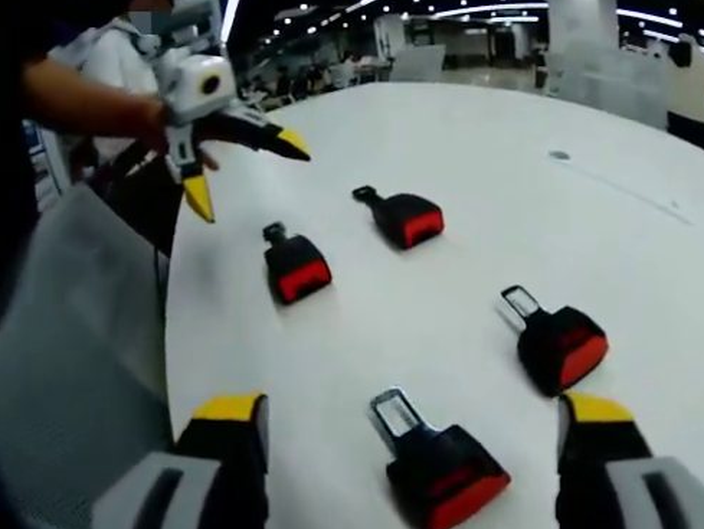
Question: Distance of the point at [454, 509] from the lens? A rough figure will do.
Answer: I'd estimate 10 cm.

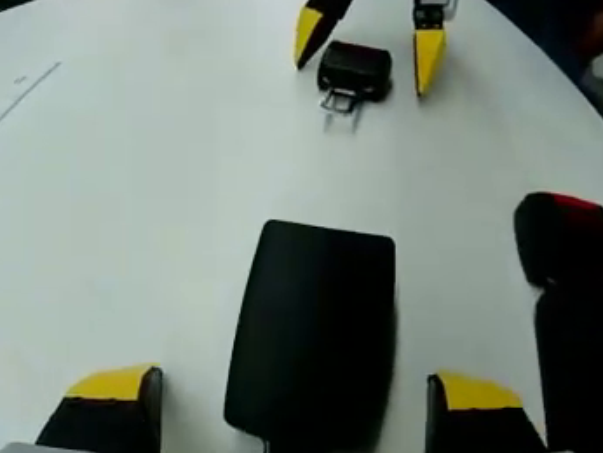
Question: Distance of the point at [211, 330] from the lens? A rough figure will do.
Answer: I'd estimate 14 cm.

